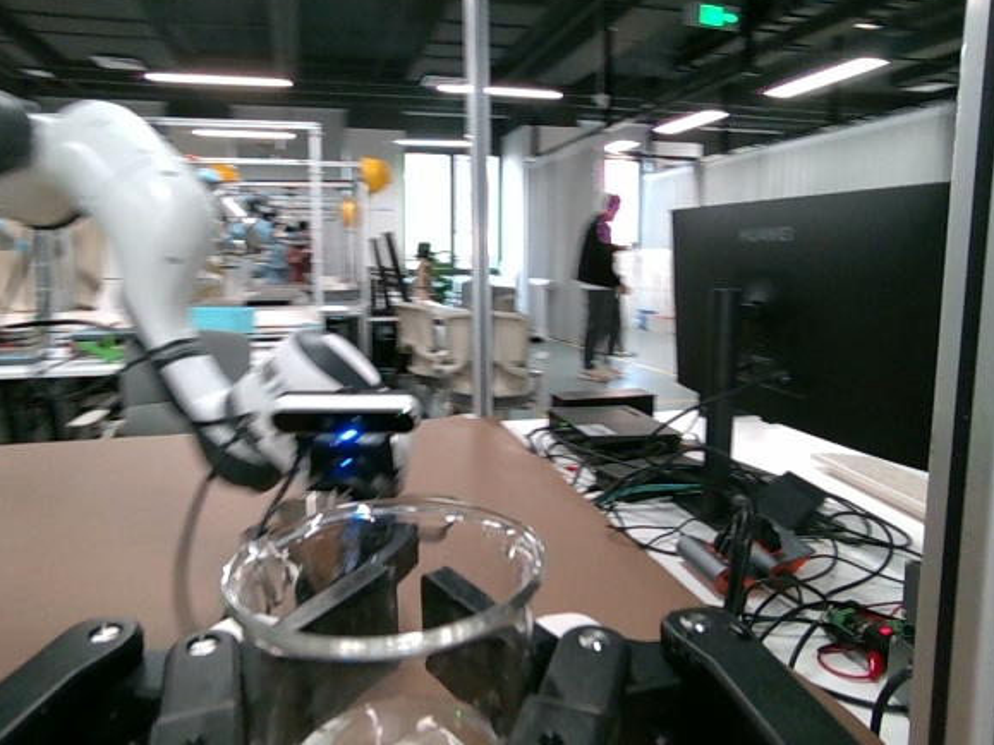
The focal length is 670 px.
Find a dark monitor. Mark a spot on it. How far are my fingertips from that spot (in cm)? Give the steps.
Where the fingertips would meet: at (413, 577), depth ~ 16.4 cm
Dark monitor: at (836, 273), depth ~ 81.1 cm
Forward = object depth - fingertip depth = 81.1 - 16.4 = 64.7 cm
Right of the fingertips ~ 47.7 cm
Down from the fingertips ~ -13.6 cm
Straight-line distance = sqrt(forward**2 + right**2 + down**2) = sqrt(64.7**2 + 47.7**2 + (-13.6)**2) = 81.5 cm
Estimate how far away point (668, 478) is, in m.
1.040
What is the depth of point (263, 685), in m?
0.096
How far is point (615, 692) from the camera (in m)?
0.099
